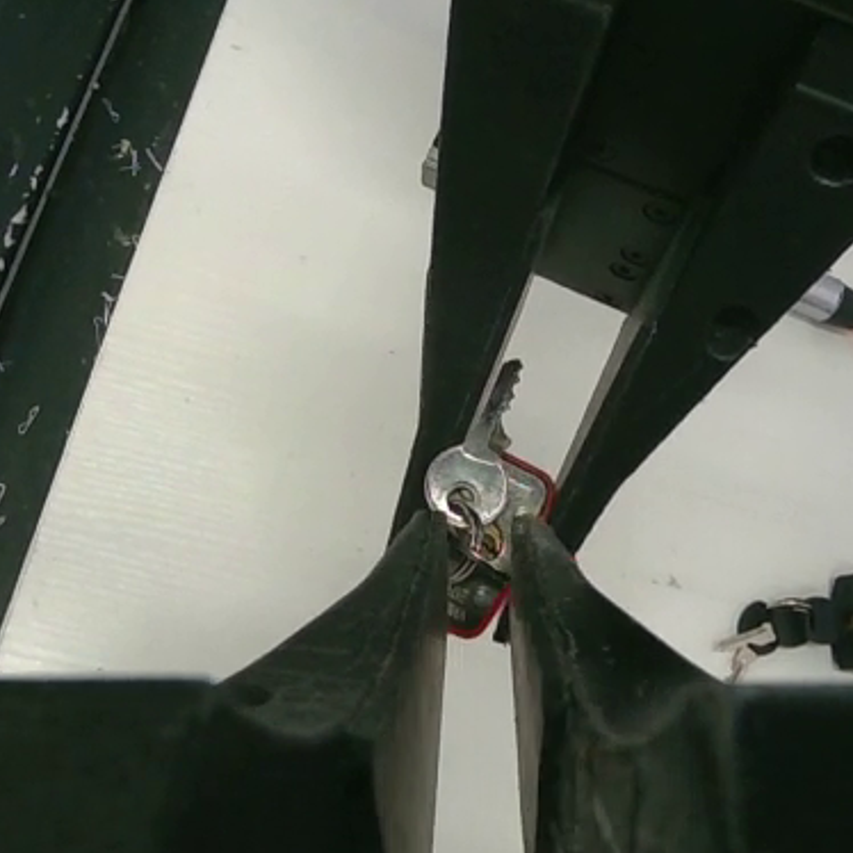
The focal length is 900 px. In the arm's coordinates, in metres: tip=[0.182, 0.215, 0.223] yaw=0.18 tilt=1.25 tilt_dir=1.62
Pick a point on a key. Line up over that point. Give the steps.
Key: at (466, 466)
Spot straight below the gripper: (465, 544)
Offset right in the image ~ 0.000 m
Offset up in the image ~ 0.014 m
Image right, in the arm's axes = (cos(yaw), sin(yaw)) = (cos(0.18), sin(0.18)) = (0.984, 0.179)
Image up, in the arm's axes = (-sin(yaw), cos(yaw)) = (-0.179, 0.984)
Move = offset right * image right + offset up * image up = 0.000 * (0.984, 0.179) + 0.014 * (-0.179, 0.984) = (-0.003, 0.014) m
Target = tip + move = (0.182, 0.215) + (-0.003, 0.014) = (0.179, 0.229) m
Length of the move = sqrt((-0.003)**2 + 0.014**2) = 0.014 m
Lined up before moving (within 0.02 m)? 0.014 < 0.02, so yes
